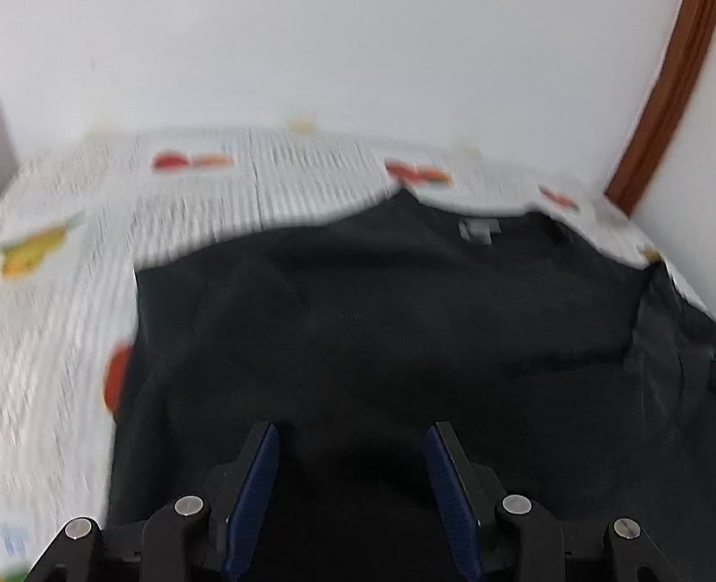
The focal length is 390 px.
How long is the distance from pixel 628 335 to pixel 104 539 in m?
0.340

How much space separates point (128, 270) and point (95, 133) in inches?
10.64

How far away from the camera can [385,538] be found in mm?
122

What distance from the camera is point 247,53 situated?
0.356 m

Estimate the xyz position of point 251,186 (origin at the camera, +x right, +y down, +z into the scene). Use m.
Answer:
(-0.088, -0.088, 0.308)

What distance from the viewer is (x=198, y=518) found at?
0.218ft

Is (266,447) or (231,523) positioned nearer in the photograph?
(231,523)

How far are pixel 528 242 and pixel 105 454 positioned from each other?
1.125 feet

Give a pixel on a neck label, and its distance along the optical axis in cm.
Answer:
[478,229], 31.0 cm

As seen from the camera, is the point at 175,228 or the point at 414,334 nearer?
the point at 414,334

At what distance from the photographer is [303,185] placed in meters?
0.325

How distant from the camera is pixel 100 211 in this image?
0.245m

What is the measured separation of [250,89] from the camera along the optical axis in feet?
1.268

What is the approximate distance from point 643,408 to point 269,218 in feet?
0.981

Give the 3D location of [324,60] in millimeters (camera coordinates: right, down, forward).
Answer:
(-37, -266, 386)

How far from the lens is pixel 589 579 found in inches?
2.17

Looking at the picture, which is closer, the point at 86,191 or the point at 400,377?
the point at 400,377

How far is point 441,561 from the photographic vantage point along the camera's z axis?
0.118 m
